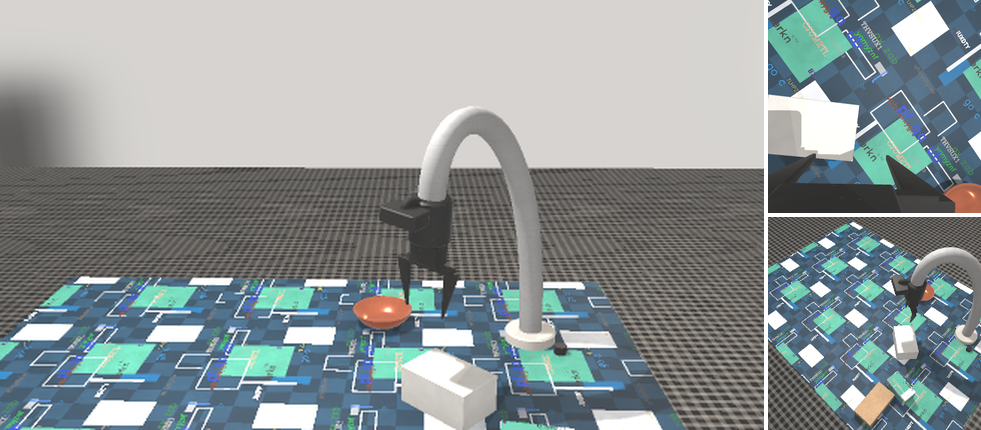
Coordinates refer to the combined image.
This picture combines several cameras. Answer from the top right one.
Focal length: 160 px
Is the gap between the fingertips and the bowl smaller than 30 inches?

Yep.

